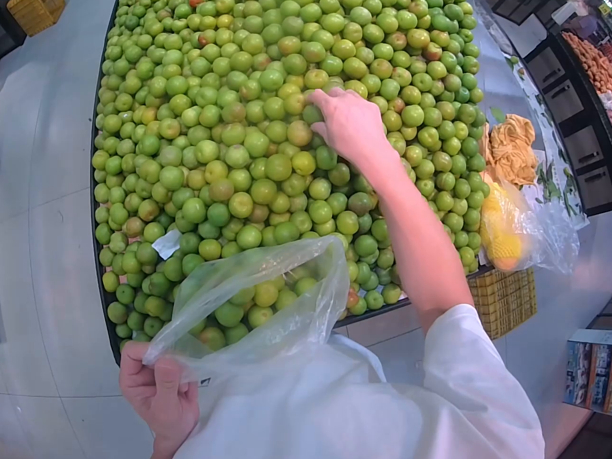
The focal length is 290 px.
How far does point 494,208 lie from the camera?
0.562m

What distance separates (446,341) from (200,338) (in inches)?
12.37

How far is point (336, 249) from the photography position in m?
0.314

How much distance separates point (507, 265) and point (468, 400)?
1.504 feet

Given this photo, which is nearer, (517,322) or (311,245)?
(311,245)

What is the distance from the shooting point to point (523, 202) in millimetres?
464

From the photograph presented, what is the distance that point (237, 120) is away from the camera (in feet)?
1.415

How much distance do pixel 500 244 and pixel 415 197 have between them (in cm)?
36.7

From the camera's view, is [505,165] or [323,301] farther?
[505,165]

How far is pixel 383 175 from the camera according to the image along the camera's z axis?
0.333 meters

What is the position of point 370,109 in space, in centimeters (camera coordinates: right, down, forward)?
(8.3, -15.1, 34.1)

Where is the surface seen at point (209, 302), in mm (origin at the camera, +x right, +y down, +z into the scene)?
(-84, 64, 239)

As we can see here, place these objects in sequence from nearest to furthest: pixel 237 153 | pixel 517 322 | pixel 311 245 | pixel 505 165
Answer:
pixel 311 245, pixel 237 153, pixel 505 165, pixel 517 322

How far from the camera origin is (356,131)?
13.20 inches

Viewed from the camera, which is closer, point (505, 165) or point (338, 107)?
point (338, 107)

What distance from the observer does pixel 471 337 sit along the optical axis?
25.9 centimetres

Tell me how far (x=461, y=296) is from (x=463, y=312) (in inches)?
1.17

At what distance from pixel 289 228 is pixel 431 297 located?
22.7 centimetres

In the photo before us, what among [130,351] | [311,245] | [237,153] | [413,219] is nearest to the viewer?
[130,351]

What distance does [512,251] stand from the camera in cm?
51.7

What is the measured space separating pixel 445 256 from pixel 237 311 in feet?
0.913

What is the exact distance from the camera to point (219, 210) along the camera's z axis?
422 mm

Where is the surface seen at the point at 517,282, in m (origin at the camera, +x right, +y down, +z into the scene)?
(0.982, 0.223, 1.063)
